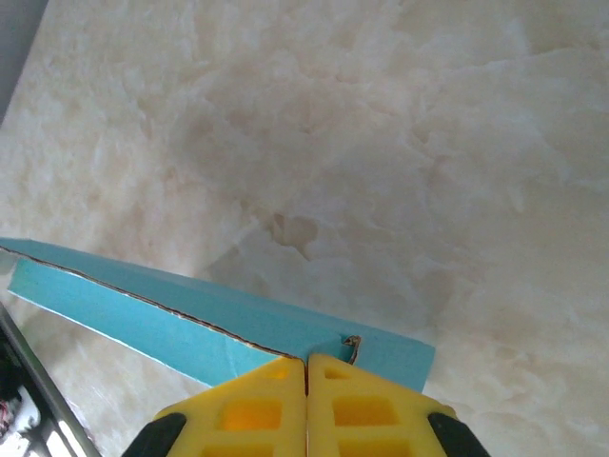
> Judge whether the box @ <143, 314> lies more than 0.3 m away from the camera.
no
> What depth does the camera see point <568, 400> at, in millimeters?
~187 mm
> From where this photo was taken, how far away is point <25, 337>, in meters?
~0.435 m
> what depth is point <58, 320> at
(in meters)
~0.407 m
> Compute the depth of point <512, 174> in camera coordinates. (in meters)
~0.211 m
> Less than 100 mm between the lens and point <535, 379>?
no
